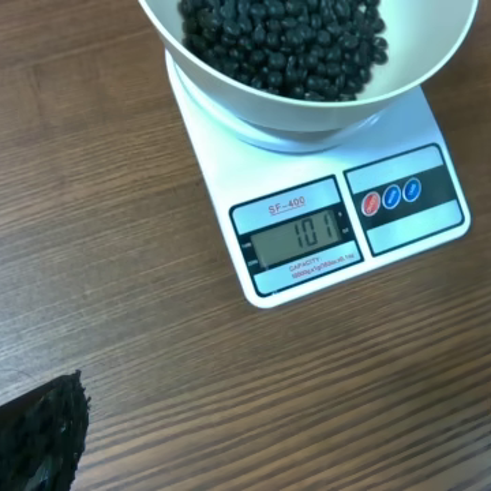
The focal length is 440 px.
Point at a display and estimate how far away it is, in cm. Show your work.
Pixel: (303, 236)
Edge pixels: (256, 252), (336, 224)
Size in the image = sqrt((336 - 256)**2 + (252 - 224)**2) = 85 px
Real size ~ 5.0 cm
Distance from the camera = focal length * real size / size in the image = 440 * 5.0 / 85 = 25.9 cm
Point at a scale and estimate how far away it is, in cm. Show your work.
Pixel: (338, 202)
Edge pixels: (206, 185), (428, 107)
Size in the image = sqrt((428 - 206)**2 + (185 - 107)**2) = 235 px
Real size ~ 15.0 cm
Distance from the camera = focal length * real size / size in the image = 440 * 15.0 / 235 = 28.1 cm
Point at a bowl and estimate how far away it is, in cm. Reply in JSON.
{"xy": [427, 26], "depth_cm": 24.4}
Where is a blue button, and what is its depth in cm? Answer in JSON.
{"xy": [412, 186], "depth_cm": 27.7}
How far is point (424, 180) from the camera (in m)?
0.279
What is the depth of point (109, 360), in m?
0.250
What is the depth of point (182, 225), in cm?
27.0
